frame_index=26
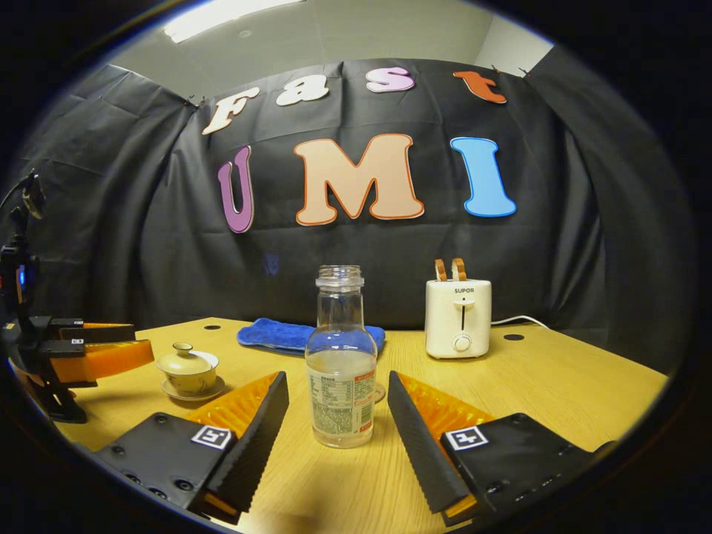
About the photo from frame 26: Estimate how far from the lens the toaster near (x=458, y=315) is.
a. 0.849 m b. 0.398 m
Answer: b.
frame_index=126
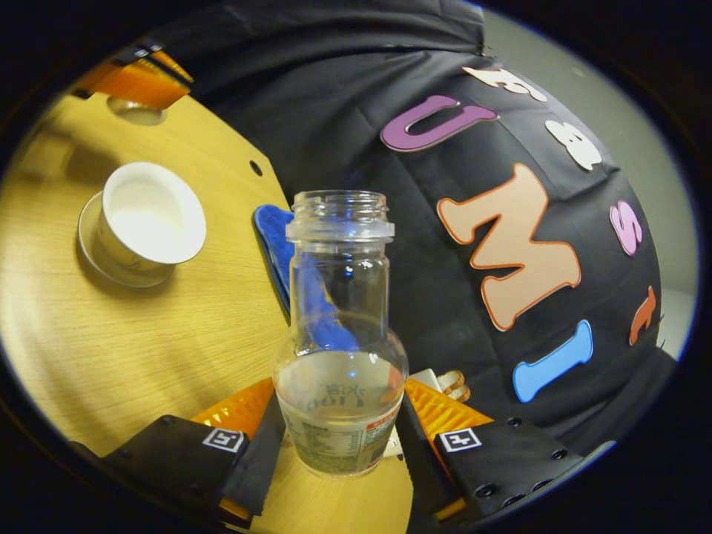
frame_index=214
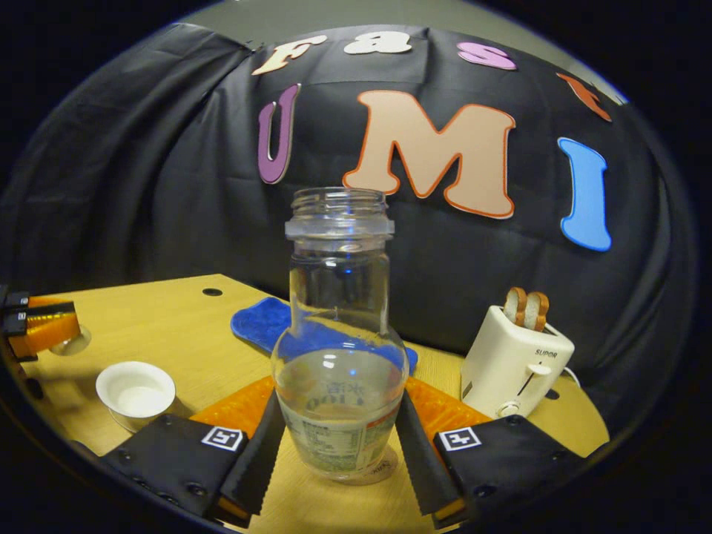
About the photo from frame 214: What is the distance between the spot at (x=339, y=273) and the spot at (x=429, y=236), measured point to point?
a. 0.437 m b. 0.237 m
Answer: a.
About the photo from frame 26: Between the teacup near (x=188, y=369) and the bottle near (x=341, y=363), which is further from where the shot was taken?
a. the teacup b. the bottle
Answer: a.
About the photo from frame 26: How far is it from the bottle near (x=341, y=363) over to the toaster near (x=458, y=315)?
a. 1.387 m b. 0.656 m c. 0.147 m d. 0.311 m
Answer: d.
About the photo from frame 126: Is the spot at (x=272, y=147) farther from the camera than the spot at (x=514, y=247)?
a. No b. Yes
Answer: b.
